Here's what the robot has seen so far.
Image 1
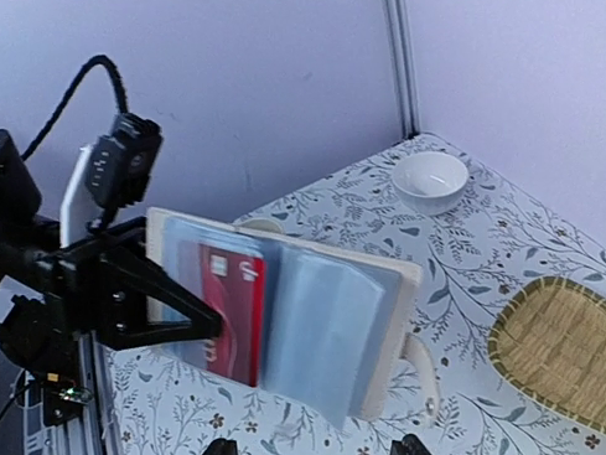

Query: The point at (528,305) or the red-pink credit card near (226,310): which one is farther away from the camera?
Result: The point at (528,305).
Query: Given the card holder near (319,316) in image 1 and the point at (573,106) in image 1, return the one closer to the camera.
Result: The card holder near (319,316) in image 1.
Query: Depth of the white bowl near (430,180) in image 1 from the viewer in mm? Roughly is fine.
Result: 661 millimeters.
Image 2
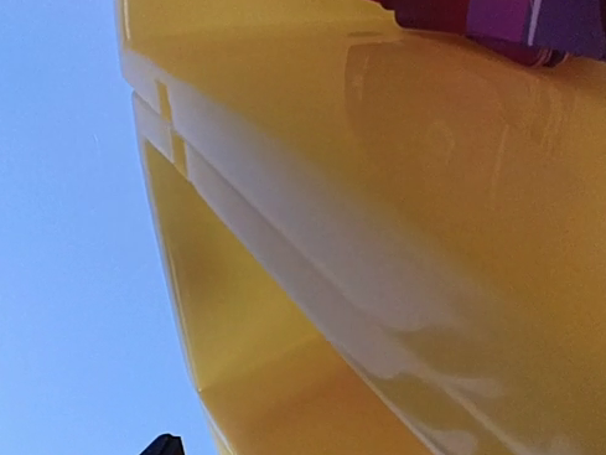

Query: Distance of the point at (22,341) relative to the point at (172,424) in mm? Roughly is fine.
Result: 179 millimeters.
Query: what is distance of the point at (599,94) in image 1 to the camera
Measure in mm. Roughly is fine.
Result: 419 millimeters.
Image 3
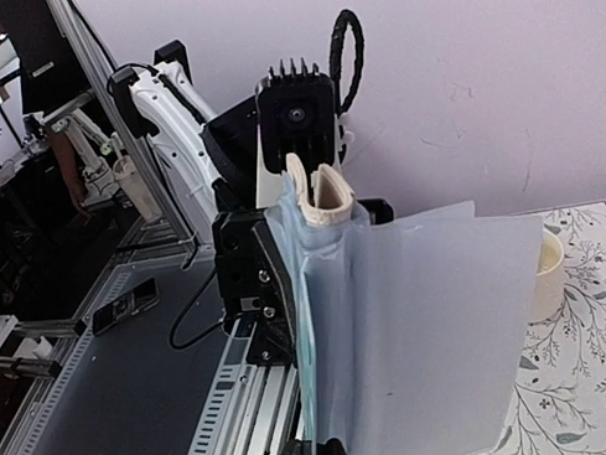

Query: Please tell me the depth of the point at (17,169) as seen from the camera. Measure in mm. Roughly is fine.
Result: 2993 millimeters.
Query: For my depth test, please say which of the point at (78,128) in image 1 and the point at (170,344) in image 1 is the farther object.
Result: The point at (78,128) in image 1.
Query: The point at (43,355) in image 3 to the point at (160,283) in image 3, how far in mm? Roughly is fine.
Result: 312 millimeters.
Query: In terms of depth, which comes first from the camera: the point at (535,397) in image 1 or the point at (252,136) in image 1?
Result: The point at (535,397) in image 1.
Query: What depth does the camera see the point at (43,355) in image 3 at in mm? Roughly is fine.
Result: 758 millimeters.
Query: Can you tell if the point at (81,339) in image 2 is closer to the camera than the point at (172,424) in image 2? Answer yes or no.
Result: Yes.
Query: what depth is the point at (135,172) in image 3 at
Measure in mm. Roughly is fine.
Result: 973 millimeters.
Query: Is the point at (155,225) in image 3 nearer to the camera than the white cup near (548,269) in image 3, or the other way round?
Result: The white cup near (548,269) in image 3.
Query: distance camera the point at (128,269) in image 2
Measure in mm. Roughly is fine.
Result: 321 millimeters.
